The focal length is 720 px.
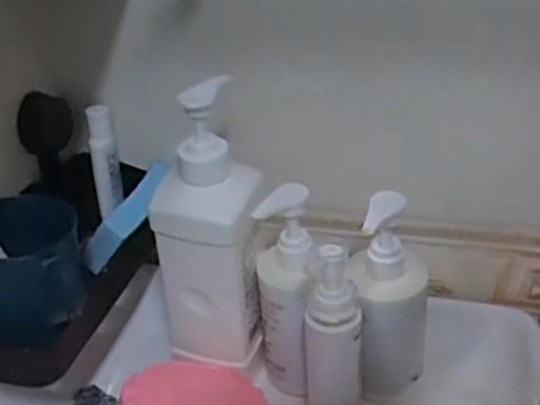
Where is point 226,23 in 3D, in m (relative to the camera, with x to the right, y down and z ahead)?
(-0.039, -0.162, 0.649)

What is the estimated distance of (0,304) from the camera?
0.525m

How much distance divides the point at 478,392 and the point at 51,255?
0.370 m

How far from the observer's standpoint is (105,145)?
67.9cm

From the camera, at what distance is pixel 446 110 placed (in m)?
0.638

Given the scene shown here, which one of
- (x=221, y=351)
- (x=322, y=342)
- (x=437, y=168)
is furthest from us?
(x=437, y=168)

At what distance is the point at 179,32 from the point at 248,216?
213mm

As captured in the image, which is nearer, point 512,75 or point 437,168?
point 512,75

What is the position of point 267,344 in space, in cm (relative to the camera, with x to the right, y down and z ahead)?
(-0.2, 12.7, 64.1)

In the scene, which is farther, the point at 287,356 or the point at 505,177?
the point at 505,177

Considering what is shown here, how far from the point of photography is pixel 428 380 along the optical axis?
624 mm

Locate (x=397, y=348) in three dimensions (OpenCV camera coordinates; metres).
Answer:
(0.108, 0.123, 0.608)

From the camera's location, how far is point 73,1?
2.128ft

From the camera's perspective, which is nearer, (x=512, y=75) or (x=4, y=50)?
(x=512, y=75)

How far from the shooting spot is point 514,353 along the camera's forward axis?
25.04 inches

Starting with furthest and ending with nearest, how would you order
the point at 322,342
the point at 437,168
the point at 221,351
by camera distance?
the point at 437,168, the point at 221,351, the point at 322,342

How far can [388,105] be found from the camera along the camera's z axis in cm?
64.6

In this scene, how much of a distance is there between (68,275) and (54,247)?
0.023 meters

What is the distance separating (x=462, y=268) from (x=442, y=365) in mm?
103

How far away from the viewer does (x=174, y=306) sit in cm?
61.5

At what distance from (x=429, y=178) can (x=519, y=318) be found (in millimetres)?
157

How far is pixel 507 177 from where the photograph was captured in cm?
69.3

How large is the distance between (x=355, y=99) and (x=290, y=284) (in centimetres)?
18.4
